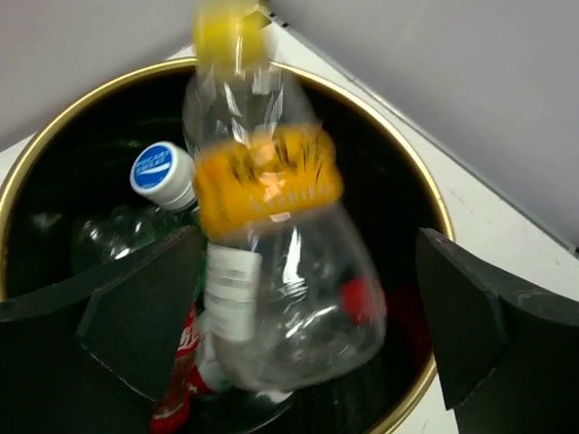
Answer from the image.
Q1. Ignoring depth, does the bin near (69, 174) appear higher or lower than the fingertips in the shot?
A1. higher

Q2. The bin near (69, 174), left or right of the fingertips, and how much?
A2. 127 mm to the left

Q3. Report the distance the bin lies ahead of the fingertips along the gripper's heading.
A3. 56 mm

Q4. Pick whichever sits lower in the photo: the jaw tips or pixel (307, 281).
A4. pixel (307, 281)

